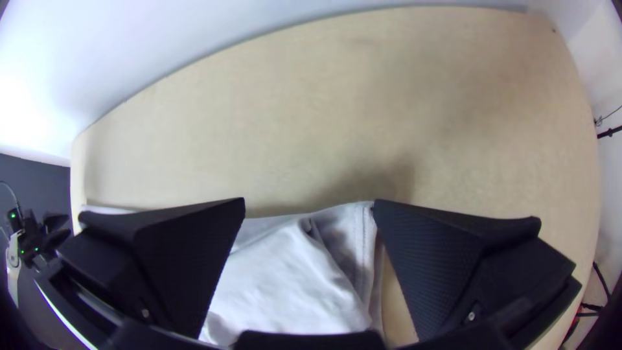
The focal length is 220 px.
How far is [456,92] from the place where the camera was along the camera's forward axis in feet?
0.513

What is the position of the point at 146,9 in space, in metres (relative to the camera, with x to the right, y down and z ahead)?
(-0.187, -0.158, 0.164)

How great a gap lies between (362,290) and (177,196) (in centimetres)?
21.3

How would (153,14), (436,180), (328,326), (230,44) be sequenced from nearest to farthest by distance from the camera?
(328,326), (436,180), (153,14), (230,44)

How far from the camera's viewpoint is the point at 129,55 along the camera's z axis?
0.739 feet

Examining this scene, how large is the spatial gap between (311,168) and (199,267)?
12.6 cm

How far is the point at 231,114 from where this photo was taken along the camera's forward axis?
0.212 meters

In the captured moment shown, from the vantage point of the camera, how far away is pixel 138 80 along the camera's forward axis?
29.2 centimetres

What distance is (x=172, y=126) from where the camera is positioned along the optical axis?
0.777 feet

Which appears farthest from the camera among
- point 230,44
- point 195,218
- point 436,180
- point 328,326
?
point 230,44

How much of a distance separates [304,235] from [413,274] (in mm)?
83

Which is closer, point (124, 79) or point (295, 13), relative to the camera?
point (295, 13)

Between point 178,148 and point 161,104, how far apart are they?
0.273ft

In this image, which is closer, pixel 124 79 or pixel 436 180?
pixel 436 180

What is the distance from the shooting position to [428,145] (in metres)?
0.158

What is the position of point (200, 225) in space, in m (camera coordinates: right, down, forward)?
(-0.039, 0.028, 0.069)

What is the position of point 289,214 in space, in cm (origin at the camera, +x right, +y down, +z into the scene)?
(-1.7, 5.6, 18.1)

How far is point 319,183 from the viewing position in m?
0.178

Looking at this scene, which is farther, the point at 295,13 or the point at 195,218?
the point at 295,13

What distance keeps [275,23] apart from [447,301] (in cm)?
30.0

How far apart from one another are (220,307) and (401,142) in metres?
0.223

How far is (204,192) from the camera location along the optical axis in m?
0.208

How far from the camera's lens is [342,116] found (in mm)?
181
